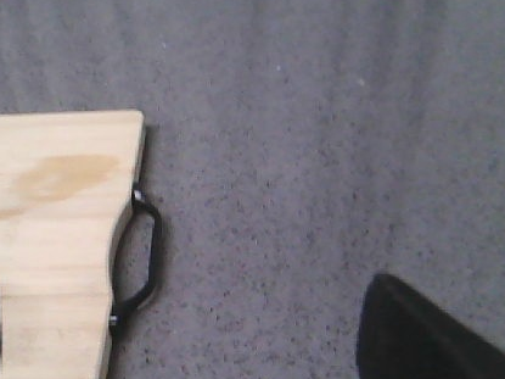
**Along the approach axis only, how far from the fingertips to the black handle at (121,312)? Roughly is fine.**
17 cm from the fingertips.

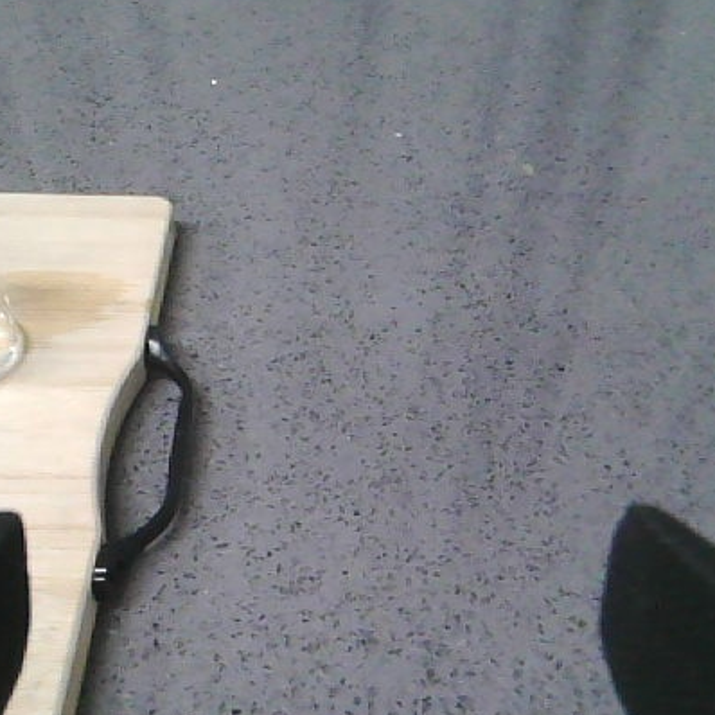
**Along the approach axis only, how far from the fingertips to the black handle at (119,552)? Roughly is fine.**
14 cm from the fingertips.

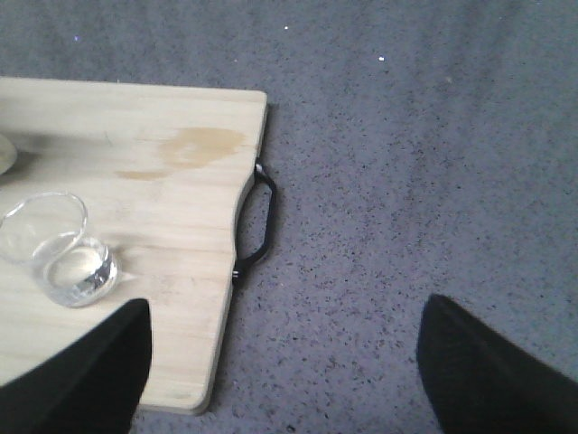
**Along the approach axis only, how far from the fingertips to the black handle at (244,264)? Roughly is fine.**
17 cm from the fingertips.

